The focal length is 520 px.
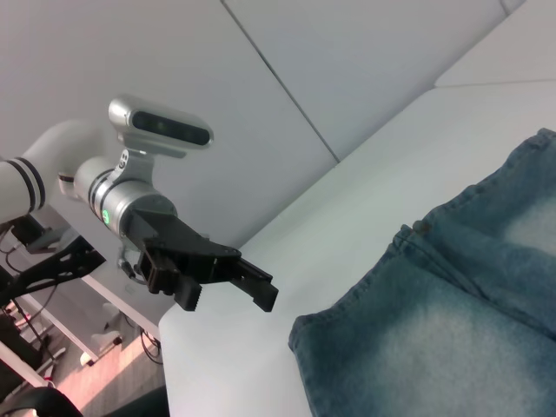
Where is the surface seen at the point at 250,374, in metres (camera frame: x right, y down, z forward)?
(-0.034, 0.172, 0.550)

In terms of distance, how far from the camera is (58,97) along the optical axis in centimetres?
75.4

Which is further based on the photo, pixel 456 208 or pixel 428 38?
pixel 428 38

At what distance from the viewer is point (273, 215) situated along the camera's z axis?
898 mm

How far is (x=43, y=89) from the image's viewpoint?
746mm

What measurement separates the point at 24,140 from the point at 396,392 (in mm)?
622

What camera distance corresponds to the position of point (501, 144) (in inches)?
23.26

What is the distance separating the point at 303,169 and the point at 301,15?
0.807 ft

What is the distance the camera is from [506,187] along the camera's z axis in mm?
514

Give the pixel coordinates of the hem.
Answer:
(304, 340)

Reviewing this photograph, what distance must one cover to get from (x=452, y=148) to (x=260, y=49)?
343 mm

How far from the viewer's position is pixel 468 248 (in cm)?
47.8

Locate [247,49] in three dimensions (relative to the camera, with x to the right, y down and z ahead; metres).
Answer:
(-0.056, -0.249, 0.818)

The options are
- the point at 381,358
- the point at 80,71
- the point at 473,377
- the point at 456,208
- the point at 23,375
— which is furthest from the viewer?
the point at 23,375

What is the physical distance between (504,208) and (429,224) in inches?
3.02

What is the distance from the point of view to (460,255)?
1.565 feet

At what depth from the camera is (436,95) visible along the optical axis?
2.815 feet

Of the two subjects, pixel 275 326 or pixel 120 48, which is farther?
pixel 120 48
